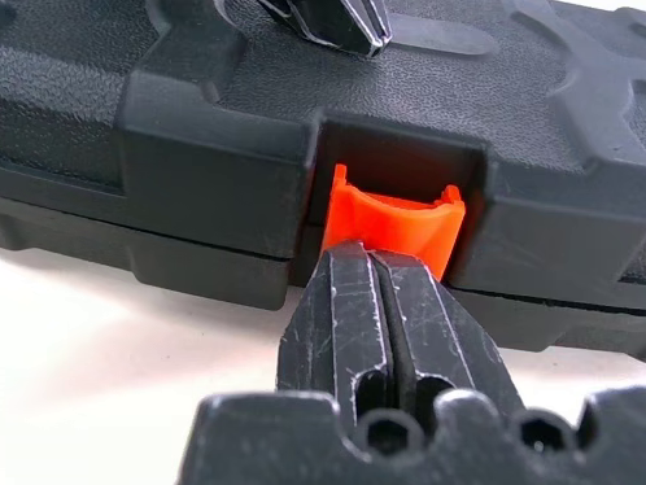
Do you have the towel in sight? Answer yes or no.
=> No
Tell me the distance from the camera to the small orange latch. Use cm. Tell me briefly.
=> I'd estimate 10 cm.
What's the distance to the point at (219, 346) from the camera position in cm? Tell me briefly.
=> The camera is 13 cm from the point at (219, 346).
